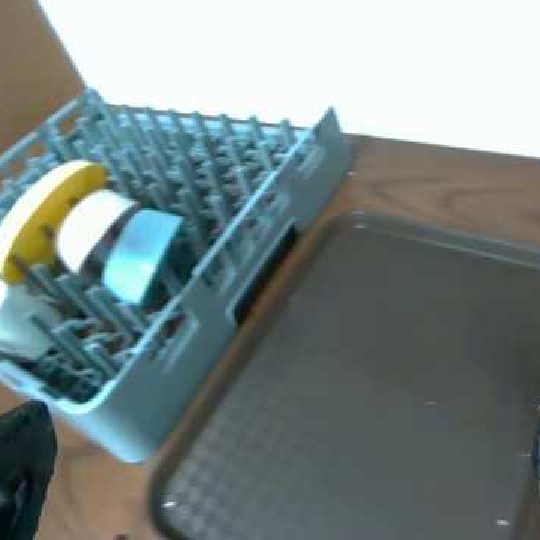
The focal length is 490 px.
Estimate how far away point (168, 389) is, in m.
0.471
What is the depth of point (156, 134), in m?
0.743
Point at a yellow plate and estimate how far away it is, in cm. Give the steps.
Location: (41, 209)
Edges: (2, 276), (83, 160)
Size in the image = sqrt((83 - 2)**2 + (276 - 160)**2) = 141 px
True size ~ 16.0 cm
Depth = focal length * true size / size in the image = 490 * 16.0 / 141 = 55.6 cm
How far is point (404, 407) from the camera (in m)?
0.437
